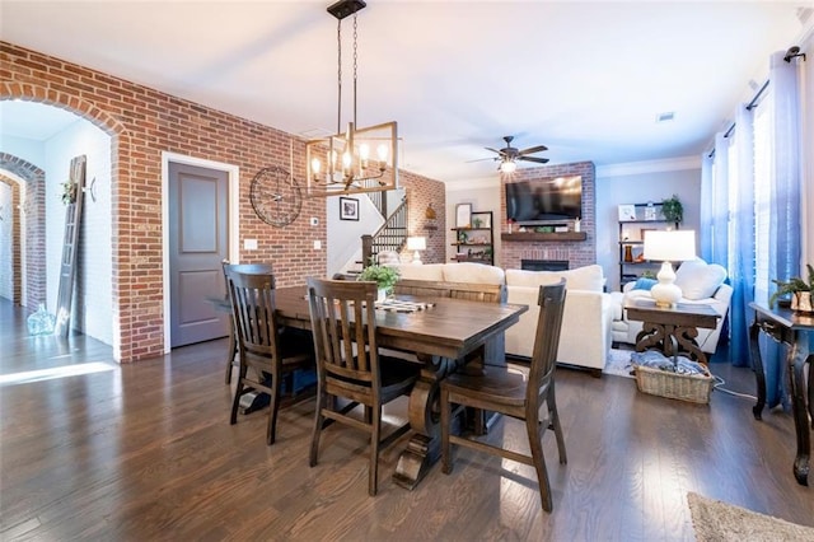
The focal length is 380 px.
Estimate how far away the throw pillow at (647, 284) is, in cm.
497.3
